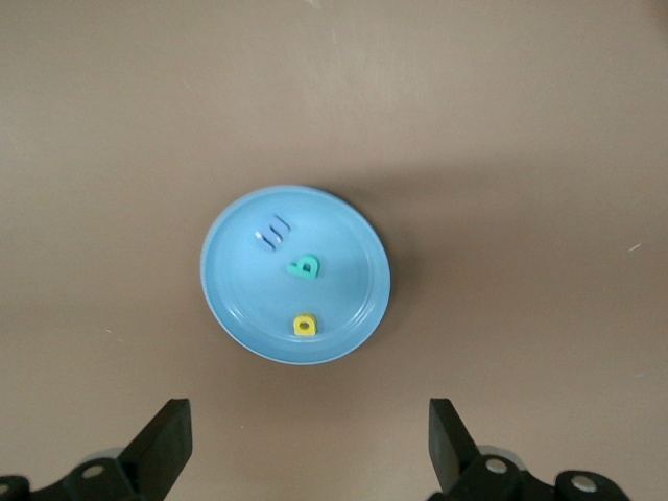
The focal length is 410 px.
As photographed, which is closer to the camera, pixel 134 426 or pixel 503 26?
pixel 503 26

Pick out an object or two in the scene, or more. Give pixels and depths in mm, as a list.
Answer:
- blue plate (240, 303): 449 mm

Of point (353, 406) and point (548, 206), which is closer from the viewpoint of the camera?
point (548, 206)

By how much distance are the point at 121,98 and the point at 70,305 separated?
0.251 meters

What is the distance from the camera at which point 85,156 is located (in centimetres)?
42.2

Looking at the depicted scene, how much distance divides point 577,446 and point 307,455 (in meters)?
0.333

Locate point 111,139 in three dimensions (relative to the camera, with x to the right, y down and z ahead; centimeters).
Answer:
(-23.3, -12.0, 41.4)

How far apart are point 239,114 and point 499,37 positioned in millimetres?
253

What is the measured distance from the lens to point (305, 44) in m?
0.376

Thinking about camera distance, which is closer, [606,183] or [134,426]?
[606,183]

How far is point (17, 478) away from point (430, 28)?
1.335 feet

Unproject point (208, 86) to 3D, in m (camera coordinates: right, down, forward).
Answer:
(-0.126, -0.165, 0.393)

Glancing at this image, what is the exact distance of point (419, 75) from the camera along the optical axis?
0.378 m

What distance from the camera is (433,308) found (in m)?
0.446

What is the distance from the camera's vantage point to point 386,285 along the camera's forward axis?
16.41 inches

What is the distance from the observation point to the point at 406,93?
383 mm

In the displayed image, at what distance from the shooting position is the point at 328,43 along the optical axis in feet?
1.229

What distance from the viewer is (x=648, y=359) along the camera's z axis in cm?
44.7
